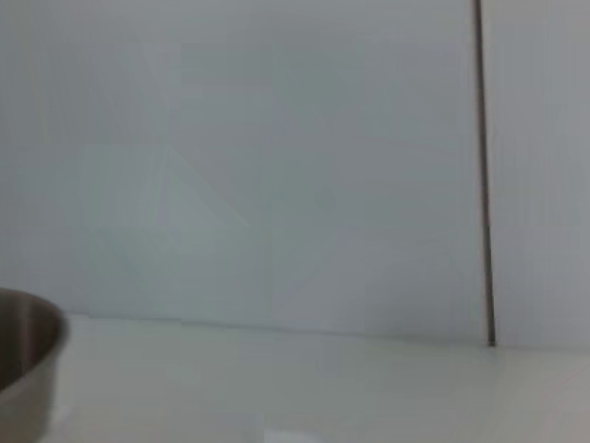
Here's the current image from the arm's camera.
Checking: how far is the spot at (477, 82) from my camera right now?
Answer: 489 millimetres
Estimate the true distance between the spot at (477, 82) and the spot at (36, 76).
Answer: 313 millimetres
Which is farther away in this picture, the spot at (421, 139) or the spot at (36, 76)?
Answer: the spot at (36, 76)
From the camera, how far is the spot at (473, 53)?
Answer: 486 millimetres
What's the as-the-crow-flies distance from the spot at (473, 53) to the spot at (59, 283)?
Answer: 350 millimetres
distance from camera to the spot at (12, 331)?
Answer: 333 millimetres
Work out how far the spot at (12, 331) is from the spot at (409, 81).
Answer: 275 millimetres
